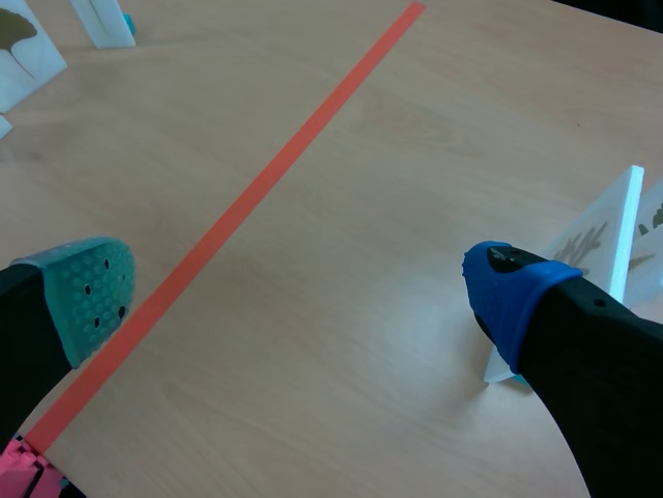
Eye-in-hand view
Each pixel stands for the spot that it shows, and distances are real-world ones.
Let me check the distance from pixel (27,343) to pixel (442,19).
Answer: 551 mm.
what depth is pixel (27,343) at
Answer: 76 mm.
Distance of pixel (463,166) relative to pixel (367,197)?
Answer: 101 mm.
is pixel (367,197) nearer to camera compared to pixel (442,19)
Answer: Yes.
